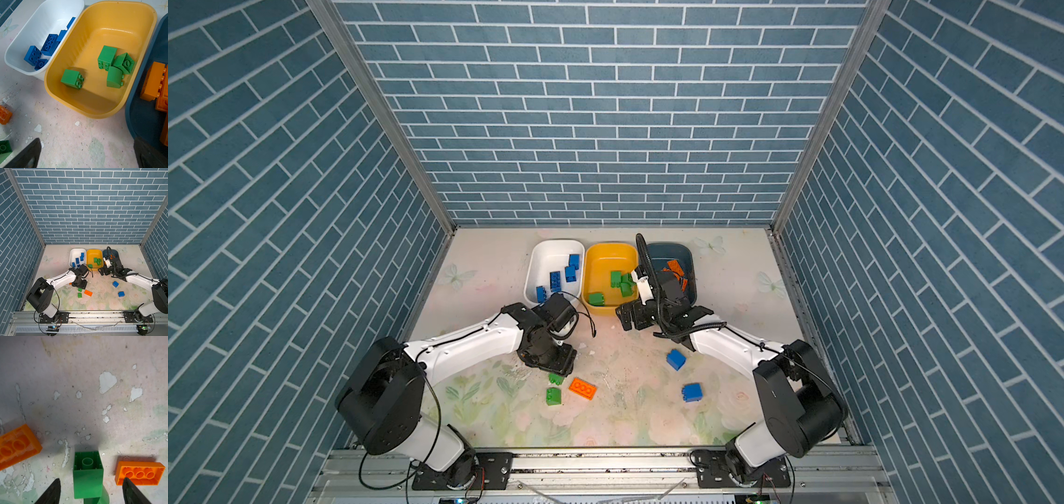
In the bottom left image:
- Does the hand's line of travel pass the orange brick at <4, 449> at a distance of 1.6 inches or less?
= No.
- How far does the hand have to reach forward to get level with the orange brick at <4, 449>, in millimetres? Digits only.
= 19
